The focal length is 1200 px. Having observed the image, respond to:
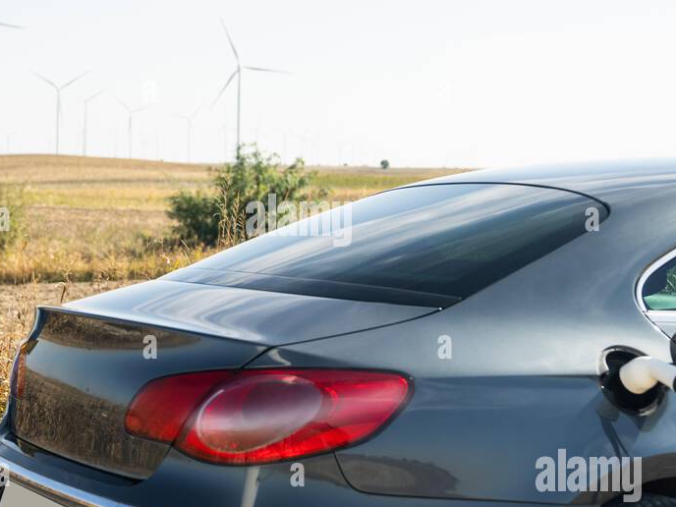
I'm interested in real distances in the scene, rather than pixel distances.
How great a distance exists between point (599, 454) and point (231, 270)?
129 centimetres

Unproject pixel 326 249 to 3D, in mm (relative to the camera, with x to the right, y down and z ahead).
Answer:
(-34, -13, 3581)

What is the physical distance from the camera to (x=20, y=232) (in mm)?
22212

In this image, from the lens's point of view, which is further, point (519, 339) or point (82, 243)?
point (82, 243)

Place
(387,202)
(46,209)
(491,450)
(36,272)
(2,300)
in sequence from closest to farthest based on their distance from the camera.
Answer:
(491,450)
(387,202)
(2,300)
(36,272)
(46,209)

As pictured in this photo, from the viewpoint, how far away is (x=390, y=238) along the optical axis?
3.50 m

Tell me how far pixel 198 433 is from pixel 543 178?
1.57m

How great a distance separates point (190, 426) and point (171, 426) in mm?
66

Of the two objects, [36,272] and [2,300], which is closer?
[2,300]

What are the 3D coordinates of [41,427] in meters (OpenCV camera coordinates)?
(-0.83, 0.49, 3.33)

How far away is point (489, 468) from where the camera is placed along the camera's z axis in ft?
9.01

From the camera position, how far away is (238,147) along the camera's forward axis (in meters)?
22.0

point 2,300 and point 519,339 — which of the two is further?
point 2,300

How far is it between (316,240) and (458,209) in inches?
17.8

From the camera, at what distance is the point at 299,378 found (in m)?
2.72

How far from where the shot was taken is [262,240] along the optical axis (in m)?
3.99

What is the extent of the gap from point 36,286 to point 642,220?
1222 centimetres

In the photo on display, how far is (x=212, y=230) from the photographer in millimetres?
21677

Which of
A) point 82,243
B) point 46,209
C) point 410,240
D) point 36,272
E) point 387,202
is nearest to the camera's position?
point 410,240

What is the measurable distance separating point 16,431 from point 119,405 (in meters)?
0.71

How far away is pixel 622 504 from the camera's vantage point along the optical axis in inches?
114

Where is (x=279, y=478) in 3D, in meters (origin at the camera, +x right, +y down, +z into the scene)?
(-0.13, 0.50, 2.64)

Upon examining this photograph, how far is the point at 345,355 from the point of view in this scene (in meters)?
2.76
